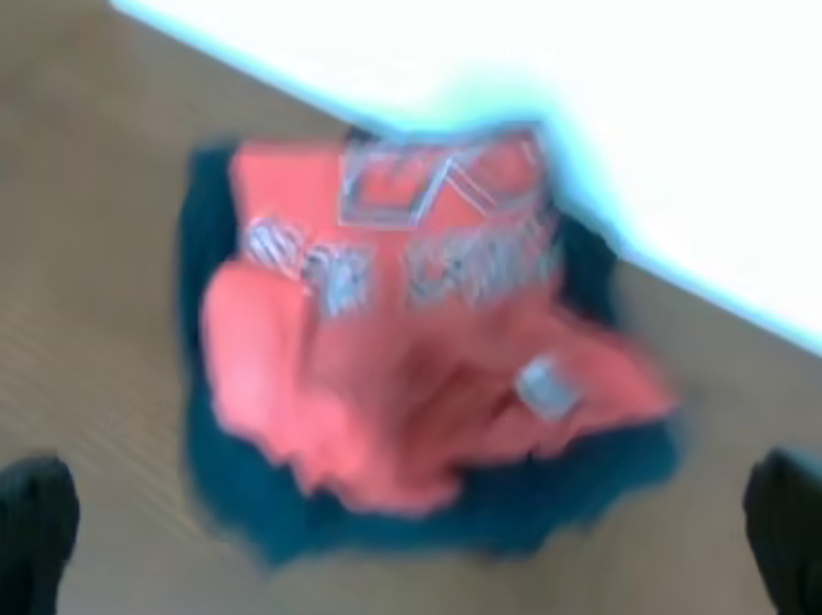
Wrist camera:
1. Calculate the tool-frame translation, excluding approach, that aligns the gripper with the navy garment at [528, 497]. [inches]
2.5 to the right and 9.0 down
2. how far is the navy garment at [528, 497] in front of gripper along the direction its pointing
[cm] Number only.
21.7
